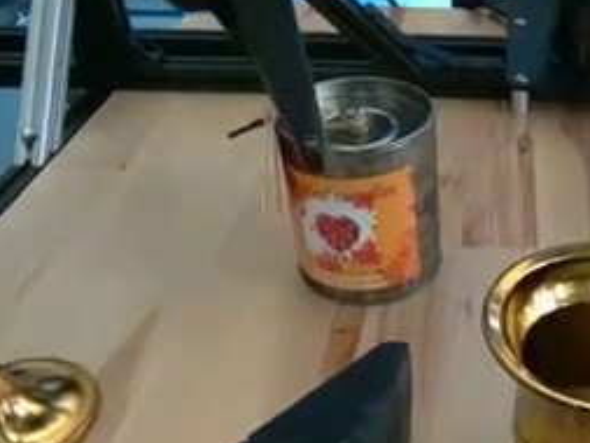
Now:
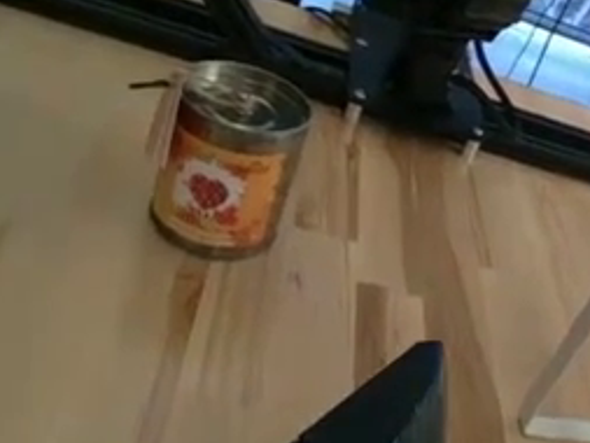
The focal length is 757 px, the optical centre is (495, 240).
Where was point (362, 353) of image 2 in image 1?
hidden
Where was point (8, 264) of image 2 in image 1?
[156, 355]
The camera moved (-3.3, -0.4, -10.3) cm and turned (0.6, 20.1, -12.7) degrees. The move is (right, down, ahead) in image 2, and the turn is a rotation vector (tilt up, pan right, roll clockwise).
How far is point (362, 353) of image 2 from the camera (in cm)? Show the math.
In image 1: hidden, so can't triangulate
Estimated depth ≈ 43.2 cm
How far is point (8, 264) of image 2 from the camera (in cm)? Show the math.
In image 1: (156, 355)
Lens distortion: too large to triangulate
Estimated depth ≈ 37.9 cm
